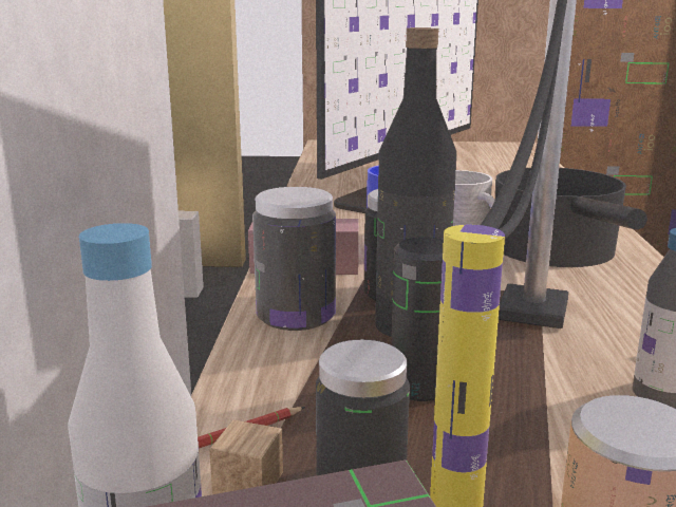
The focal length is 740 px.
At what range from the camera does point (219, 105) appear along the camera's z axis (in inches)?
111.68

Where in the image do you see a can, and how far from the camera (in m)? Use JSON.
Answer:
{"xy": [417, 311], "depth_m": 0.602}

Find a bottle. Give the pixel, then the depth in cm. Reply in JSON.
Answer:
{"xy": [129, 385], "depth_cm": 33.2}

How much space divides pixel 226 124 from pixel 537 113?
2.387 metres

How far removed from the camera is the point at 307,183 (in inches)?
54.26

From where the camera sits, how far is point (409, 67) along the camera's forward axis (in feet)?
2.246

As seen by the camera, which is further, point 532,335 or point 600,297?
point 600,297

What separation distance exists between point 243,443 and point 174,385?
0.173 metres

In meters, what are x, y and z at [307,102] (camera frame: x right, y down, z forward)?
(-0.072, -0.360, 1.762)

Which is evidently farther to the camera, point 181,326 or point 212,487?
point 181,326

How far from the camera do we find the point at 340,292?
0.872m

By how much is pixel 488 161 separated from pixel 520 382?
0.968 m

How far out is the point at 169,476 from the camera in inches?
13.62

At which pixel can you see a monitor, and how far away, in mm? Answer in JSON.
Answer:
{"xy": [376, 75], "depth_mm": 1104}

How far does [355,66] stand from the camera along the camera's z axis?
1051mm

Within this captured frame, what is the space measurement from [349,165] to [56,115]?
0.467 metres

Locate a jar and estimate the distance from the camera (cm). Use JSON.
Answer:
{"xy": [360, 407], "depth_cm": 46.9}

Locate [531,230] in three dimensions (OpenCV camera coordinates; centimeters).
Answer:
(20.5, -2.4, 77.9)

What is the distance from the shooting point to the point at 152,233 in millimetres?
1668

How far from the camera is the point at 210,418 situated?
2.002ft

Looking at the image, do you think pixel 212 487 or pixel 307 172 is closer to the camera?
pixel 212 487
